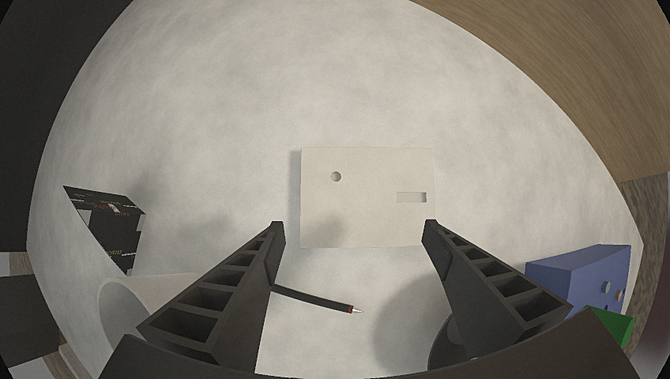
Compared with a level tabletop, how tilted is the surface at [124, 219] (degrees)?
90°.
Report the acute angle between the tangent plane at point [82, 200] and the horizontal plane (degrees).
90°.
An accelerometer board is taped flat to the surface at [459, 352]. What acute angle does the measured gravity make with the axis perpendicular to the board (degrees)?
51°.
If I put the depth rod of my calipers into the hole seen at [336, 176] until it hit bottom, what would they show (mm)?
5 millimetres.
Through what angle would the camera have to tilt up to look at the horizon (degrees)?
83°.
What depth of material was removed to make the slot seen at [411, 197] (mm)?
4 millimetres.
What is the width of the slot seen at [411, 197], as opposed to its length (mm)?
8 millimetres.
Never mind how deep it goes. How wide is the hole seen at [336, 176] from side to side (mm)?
8 millimetres.
